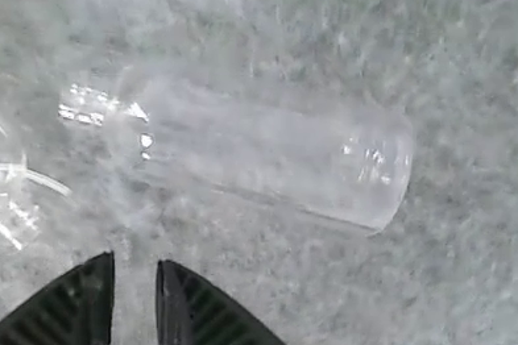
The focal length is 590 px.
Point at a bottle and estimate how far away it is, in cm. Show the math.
Position in the image: (334, 161)
Edge pixels: (61, 100), (407, 178)
Span in pixels = sqrt((407 - 61)^2 + (178 - 100)^2) = 355 px
Actual span: about 13.4 cm
Distance from the camera = focal length * actual span / span in pixels = 590 * 13.4 / 355 = 22.3 cm
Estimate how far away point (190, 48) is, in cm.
21.2
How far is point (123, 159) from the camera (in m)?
0.228
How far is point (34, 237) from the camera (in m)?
0.241
